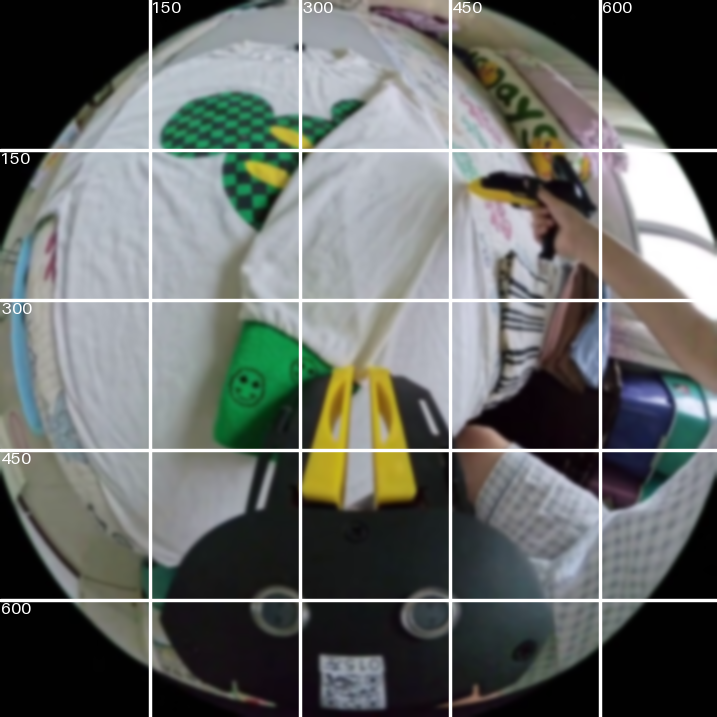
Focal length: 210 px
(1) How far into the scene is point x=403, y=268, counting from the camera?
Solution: roughly 24.2 cm
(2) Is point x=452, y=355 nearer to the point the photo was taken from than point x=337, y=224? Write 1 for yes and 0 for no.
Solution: 0
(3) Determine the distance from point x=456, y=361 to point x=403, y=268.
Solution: roughly 19.0 cm
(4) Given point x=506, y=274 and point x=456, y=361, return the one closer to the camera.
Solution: point x=456, y=361
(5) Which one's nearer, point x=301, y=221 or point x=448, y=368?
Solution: point x=301, y=221
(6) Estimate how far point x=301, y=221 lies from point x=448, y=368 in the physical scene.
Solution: roughly 29.3 cm
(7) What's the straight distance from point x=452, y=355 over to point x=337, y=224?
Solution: roughly 26.3 cm
